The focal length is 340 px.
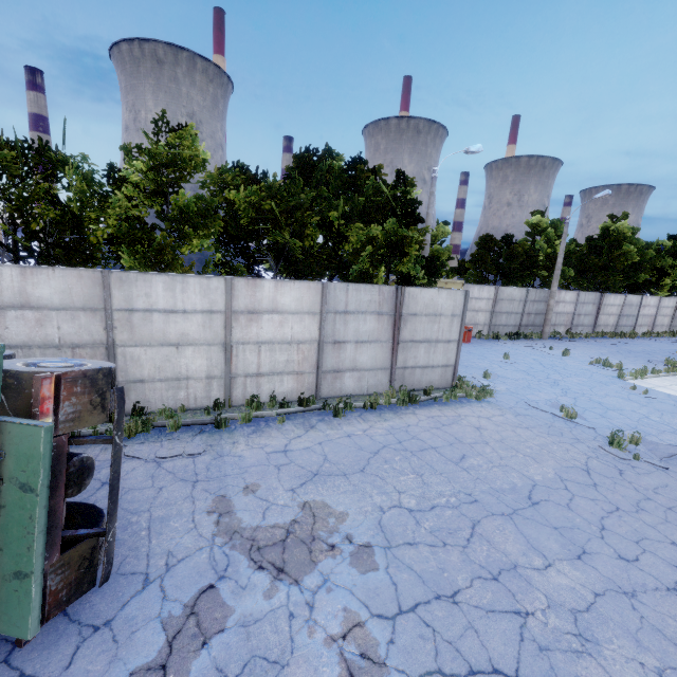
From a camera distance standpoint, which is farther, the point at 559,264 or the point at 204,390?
the point at 559,264

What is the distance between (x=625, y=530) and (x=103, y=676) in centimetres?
797

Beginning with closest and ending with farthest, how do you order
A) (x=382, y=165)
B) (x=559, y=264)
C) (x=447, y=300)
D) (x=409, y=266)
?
(x=447, y=300), (x=409, y=266), (x=382, y=165), (x=559, y=264)

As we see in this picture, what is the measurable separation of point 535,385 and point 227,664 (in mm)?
14229

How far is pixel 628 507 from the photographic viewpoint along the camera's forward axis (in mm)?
6715

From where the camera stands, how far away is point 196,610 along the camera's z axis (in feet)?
13.5

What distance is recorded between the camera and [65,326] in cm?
793

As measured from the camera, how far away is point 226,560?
15.9 ft

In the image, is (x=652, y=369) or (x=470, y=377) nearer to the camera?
(x=470, y=377)

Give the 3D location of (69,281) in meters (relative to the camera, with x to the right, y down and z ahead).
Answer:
(-6.19, -1.30, 7.78)

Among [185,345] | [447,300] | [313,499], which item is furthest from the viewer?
[447,300]

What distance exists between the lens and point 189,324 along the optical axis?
8.91m

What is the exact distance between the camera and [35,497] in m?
3.08

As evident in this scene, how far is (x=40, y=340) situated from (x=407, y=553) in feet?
29.4

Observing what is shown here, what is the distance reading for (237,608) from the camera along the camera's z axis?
165 inches

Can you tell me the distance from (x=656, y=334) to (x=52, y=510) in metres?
44.5

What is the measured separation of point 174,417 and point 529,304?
84.5ft

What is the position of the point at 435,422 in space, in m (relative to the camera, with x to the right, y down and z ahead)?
(2.83, 2.46, 9.88)

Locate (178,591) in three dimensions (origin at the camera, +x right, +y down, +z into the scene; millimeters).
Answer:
(-2056, 3251, 4344)

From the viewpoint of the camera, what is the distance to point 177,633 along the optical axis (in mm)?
3871

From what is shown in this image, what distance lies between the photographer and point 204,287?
883cm

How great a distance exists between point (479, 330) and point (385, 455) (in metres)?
18.5

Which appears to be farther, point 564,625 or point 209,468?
point 209,468
